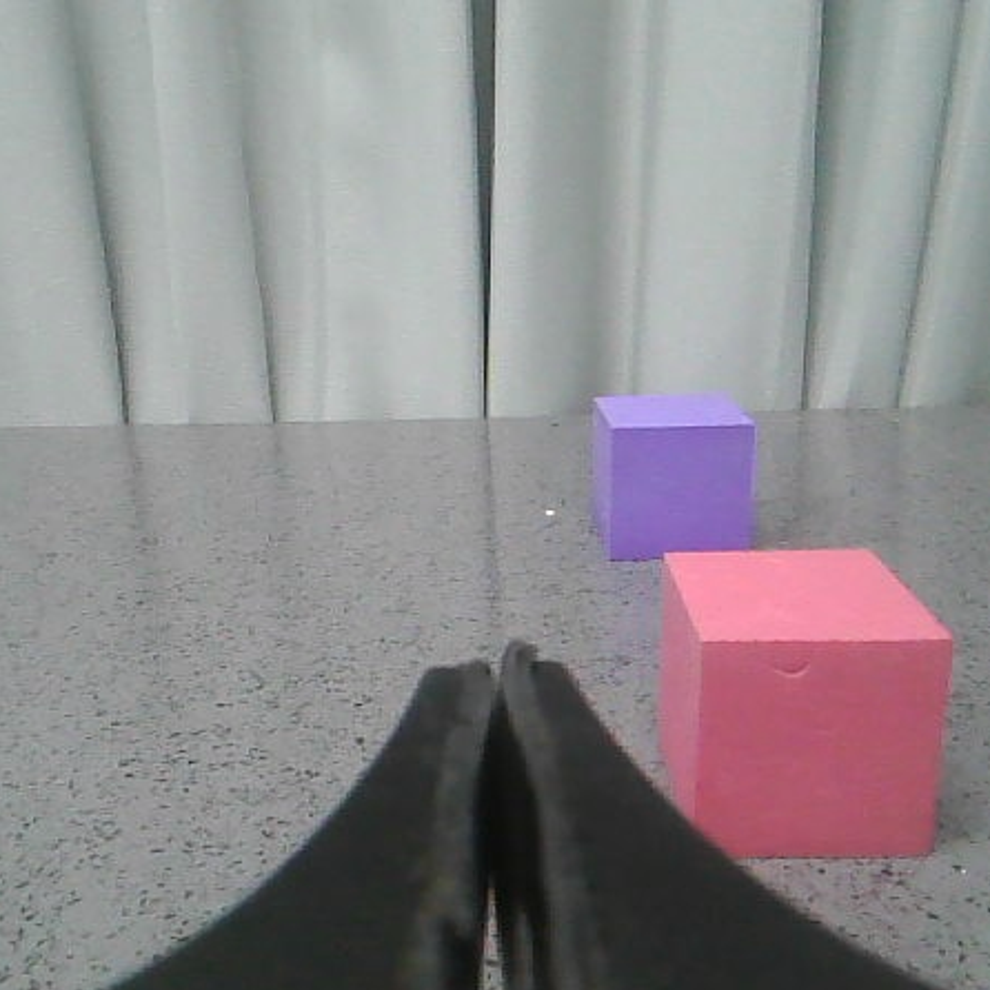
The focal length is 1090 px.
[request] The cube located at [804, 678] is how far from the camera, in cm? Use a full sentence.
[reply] Relative to the camera, the cube located at [804, 678] sits at a depth of 26.0cm.
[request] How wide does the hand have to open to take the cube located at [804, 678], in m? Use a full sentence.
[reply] The span of the cube located at [804, 678] from edge to edge is 0.076m.
